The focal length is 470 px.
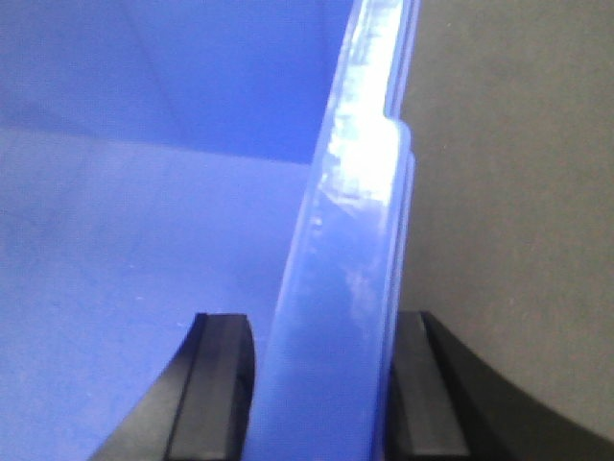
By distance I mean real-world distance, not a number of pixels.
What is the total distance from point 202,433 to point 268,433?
1.4cm

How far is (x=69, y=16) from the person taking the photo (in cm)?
24.1

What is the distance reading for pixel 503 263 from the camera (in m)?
0.466

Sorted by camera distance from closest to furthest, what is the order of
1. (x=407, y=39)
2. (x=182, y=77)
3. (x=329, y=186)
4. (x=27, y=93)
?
(x=329, y=186) → (x=407, y=39) → (x=182, y=77) → (x=27, y=93)

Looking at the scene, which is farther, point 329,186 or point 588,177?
point 588,177

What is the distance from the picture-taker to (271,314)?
0.939 feet

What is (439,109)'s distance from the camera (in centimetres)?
57.2

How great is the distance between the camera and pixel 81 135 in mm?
340

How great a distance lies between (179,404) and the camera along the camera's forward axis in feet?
0.258

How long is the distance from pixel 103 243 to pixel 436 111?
0.415 meters

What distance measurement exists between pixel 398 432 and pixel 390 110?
73 mm

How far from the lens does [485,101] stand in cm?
57.9

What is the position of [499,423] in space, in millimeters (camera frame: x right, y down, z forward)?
(27, 29, 67)

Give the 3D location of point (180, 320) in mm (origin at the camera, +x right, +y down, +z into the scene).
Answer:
(-74, 62, 279)

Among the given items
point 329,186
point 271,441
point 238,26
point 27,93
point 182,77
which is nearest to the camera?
point 271,441

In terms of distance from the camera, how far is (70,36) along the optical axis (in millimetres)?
253

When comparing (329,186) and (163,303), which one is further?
(163,303)

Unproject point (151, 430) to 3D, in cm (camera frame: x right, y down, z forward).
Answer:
(-2.4, 3.3, 7.3)

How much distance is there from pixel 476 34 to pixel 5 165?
577mm

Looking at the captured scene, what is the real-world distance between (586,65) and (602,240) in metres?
0.255

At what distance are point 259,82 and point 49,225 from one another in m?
0.173

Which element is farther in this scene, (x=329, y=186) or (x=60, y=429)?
(x=60, y=429)

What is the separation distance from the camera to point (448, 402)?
0.082 meters
